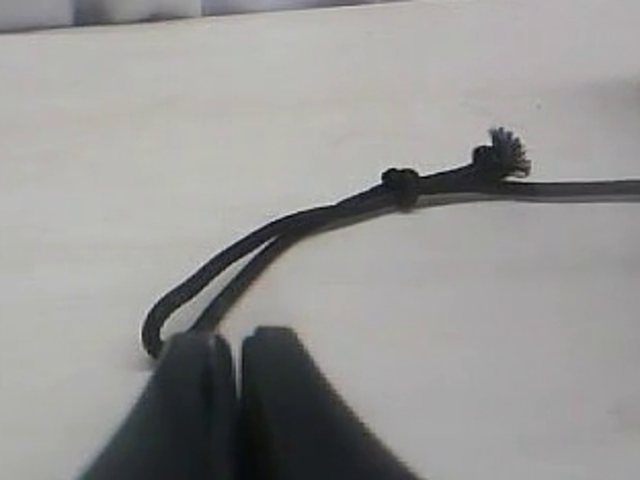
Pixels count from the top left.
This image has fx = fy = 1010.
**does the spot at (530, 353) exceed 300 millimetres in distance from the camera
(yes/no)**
Yes

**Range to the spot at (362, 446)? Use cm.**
8.9 centimetres

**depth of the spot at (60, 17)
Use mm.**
651 millimetres

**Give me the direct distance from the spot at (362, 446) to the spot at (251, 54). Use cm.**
55.7 centimetres

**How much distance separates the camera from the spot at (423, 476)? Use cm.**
35.9 centimetres

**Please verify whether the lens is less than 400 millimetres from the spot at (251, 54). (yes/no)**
No

